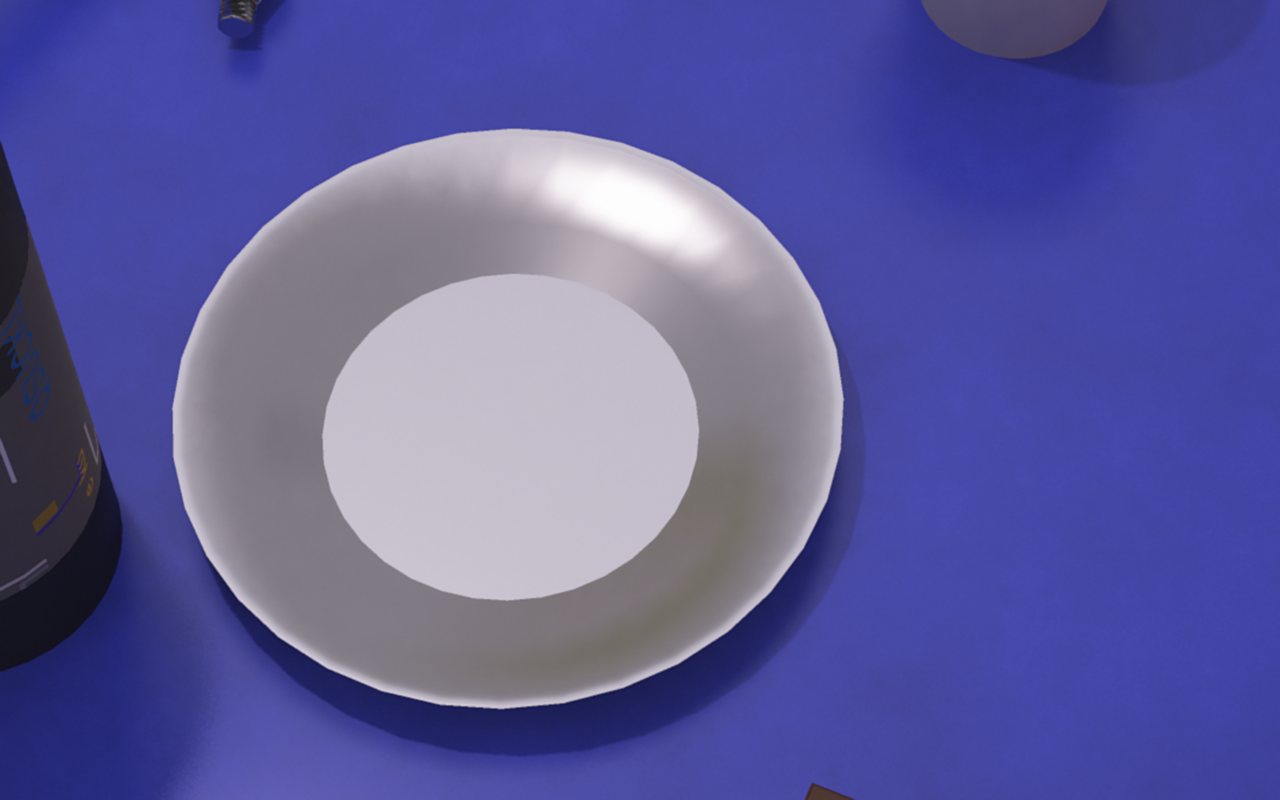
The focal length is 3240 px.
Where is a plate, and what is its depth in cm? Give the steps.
Location: (507, 418)
Opposite edges: (174, 448), (841, 388)
Size in pixels = sqrt((841 - 174)^2 + (448 - 388)^2) = 670 px
Real size ≈ 19.8 cm
Depth = focal length * real size / size in pixels = 3240 * 19.8 / 670 = 95.7 cm
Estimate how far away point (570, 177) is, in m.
1.01
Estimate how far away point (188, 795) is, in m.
0.92
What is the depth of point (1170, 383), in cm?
98.8
